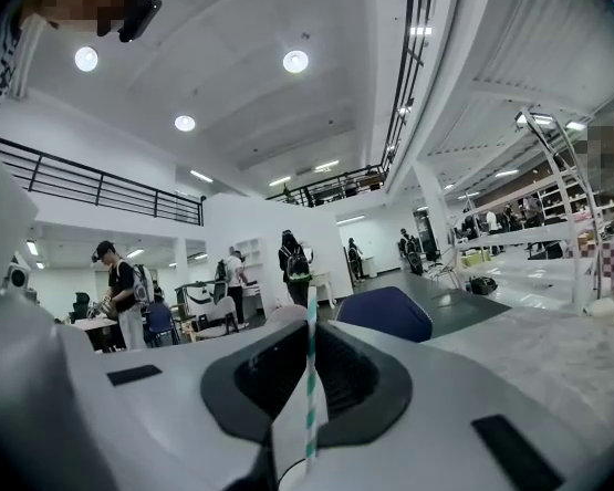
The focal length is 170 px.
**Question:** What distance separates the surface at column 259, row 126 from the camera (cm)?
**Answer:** 492.7

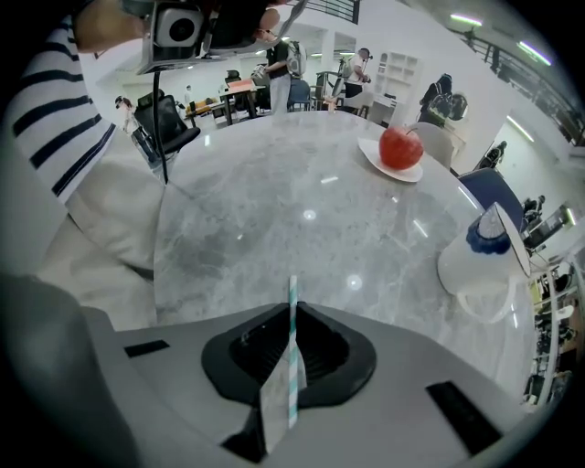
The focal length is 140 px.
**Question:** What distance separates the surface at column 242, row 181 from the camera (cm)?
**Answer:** 18.8

